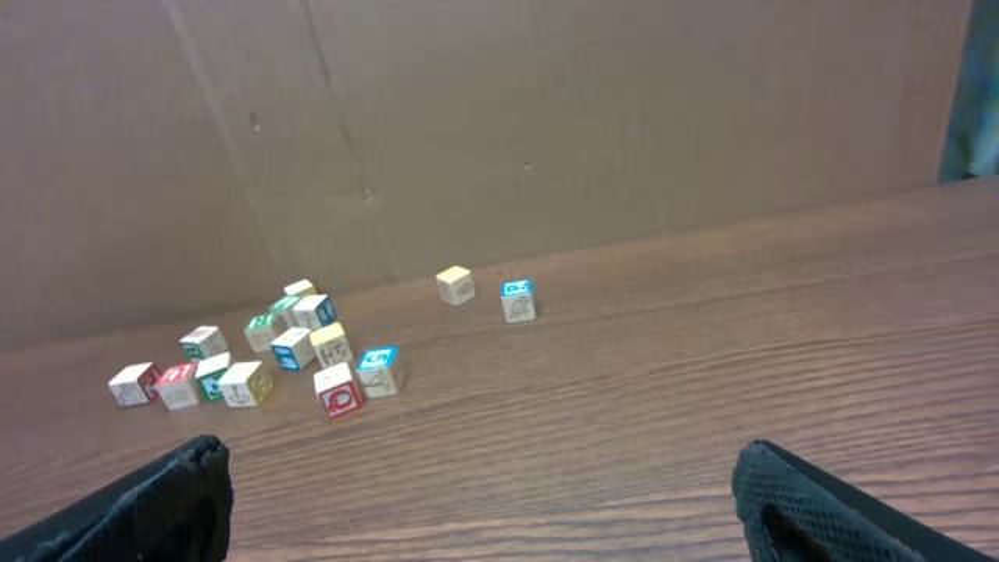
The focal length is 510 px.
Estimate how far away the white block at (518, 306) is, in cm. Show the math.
True span ~ 3.8 cm
Edge pixels: (515, 282), (520, 320)
Apparent span = sqrt((520 - 515)**2 + (320 - 282)**2) = 38 px
Depth = focal length * true span / apparent span = 510 * 3.8 / 38 = 51.0 cm
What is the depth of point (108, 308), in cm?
69.3
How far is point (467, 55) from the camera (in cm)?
52.8
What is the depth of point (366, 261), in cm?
63.9
